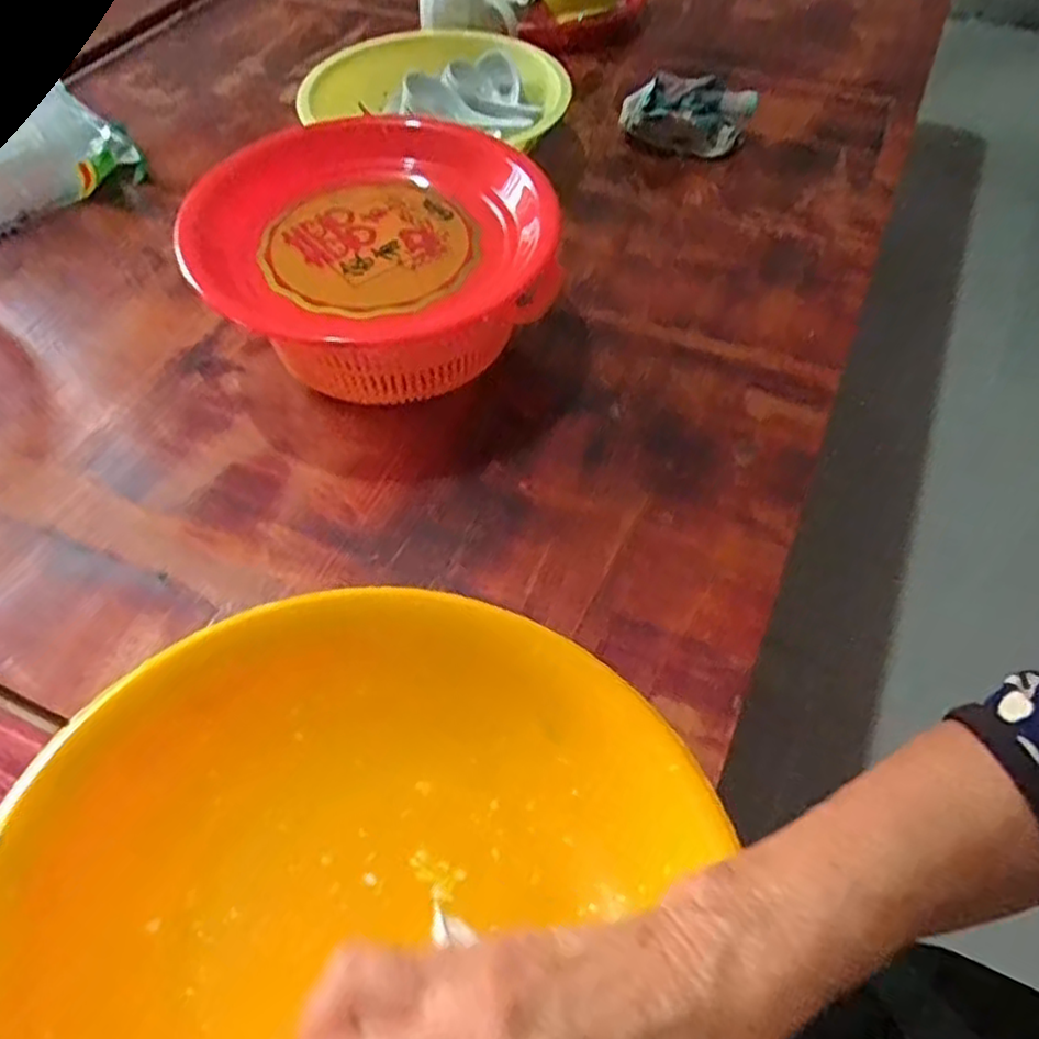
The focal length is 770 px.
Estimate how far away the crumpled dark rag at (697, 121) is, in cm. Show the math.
Endpoints: (622, 103), (746, 127)
Real size ~ 12.5 cm
Apparent size = sqrt((746 - 622)**2 + (127 - 103)**2) = 126 px
Depth = focal length * real size / apparent size = 770 * 12.5 / 126 = 76.4 cm
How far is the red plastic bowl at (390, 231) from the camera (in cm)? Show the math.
Endpoints: (172, 231), (560, 231)
Real size ~ 28.3 cm
Apparent size = 560 - 172 = 388 px
Depth = focal length * real size / apparent size = 770 * 28.3 / 388 = 56.2 cm
